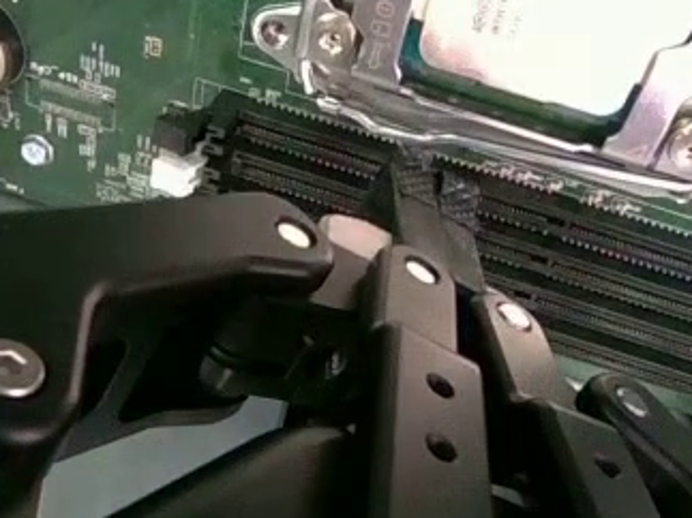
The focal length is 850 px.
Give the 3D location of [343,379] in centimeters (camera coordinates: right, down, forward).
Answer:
(0.0, 1.5, 10.5)

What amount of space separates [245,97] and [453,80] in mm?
44

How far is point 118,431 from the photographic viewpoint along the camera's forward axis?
98 mm

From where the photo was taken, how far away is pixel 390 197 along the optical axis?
14.3cm

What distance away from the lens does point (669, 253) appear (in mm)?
173

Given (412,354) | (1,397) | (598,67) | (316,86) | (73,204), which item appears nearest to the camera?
(1,397)

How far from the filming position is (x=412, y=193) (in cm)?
14.6

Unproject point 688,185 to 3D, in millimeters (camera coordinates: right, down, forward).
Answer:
(65, -14, 161)

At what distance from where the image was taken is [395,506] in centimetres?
7.1

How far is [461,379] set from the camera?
95 millimetres

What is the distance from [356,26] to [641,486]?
98 mm

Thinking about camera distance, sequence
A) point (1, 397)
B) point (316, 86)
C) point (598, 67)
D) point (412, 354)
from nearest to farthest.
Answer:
point (1, 397) < point (412, 354) < point (598, 67) < point (316, 86)

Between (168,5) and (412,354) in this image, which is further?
(168,5)

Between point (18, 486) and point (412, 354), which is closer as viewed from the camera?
point (18, 486)

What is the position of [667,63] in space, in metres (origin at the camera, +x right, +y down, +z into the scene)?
(0.055, -0.034, 0.145)

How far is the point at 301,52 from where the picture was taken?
0.534ft

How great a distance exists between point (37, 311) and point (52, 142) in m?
0.130

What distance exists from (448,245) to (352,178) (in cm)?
4.6

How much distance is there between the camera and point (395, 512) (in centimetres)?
7.0

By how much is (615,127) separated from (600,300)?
4.3cm

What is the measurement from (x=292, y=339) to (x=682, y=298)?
0.104m

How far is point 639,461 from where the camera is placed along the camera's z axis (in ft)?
0.356

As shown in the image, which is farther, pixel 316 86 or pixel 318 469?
pixel 316 86
